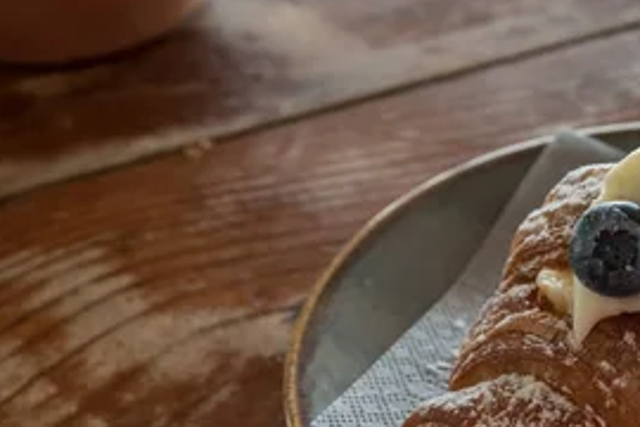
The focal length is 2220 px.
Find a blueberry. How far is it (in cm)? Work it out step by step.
Position in the image: (617, 247)
Edges: (610, 295), (624, 202)
Size in pixels = sqrt((624 - 610)^2 + (295 - 202)^2) = 94 px
Physical size: about 2.1 cm
Distance = focal length * physical size / size in pixels = 2220 * 2.1 / 94 = 49.6 cm
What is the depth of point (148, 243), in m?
0.622
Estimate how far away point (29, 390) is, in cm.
56.4
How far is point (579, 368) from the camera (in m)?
0.503
